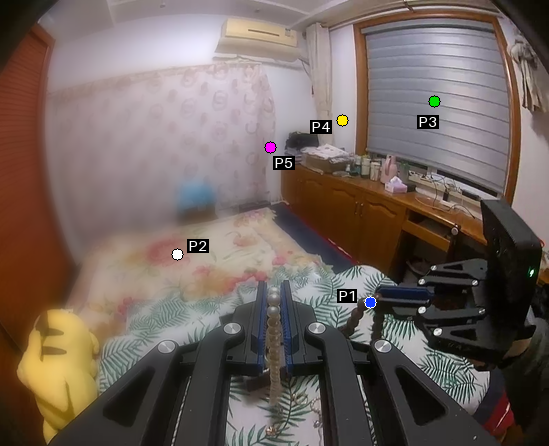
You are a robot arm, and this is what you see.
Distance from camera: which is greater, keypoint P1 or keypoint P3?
Keypoint P3
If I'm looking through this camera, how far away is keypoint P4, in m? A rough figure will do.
1.9 metres
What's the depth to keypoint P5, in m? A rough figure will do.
2.2 metres
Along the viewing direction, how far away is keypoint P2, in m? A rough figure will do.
1.1 metres
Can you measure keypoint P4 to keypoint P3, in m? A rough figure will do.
1.0 metres
